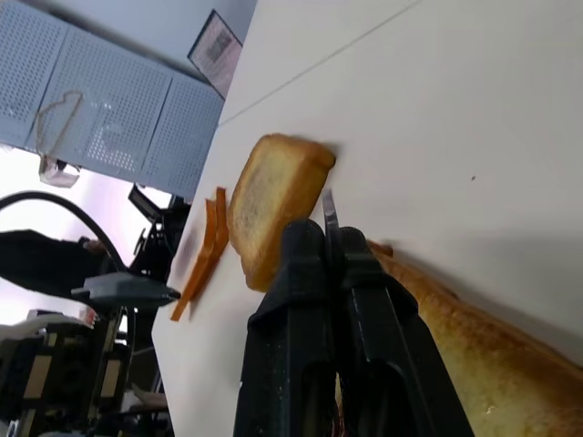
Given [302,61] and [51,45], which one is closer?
[302,61]

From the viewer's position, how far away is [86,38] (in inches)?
48.06

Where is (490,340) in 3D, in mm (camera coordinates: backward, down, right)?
(-107, 37, 62)

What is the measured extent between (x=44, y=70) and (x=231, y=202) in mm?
1196

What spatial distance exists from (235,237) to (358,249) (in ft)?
0.856

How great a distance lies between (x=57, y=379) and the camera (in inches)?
7.58

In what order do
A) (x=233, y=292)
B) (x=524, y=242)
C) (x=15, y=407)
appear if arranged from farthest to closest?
(x=233, y=292) > (x=15, y=407) > (x=524, y=242)

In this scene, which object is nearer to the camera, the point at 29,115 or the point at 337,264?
the point at 337,264

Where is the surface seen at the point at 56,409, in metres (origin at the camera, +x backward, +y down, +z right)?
(-0.190, 0.104, -0.126)

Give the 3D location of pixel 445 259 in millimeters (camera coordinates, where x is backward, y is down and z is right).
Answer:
(-158, 18, 70)

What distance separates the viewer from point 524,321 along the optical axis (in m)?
0.125

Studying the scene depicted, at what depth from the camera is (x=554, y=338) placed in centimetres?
11.7

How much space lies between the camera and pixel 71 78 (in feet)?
3.968

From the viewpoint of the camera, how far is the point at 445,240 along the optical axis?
0.161m

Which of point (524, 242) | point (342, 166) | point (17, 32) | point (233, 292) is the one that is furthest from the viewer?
point (17, 32)

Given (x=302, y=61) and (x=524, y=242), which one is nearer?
(x=524, y=242)

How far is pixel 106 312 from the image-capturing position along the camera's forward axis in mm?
205

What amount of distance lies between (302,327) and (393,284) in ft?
0.070

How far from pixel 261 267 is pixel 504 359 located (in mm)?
185

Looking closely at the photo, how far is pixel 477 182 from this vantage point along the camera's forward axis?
15.5 centimetres

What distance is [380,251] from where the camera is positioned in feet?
0.570

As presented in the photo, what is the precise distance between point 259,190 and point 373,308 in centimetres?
26.3

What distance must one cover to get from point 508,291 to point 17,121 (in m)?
1.455
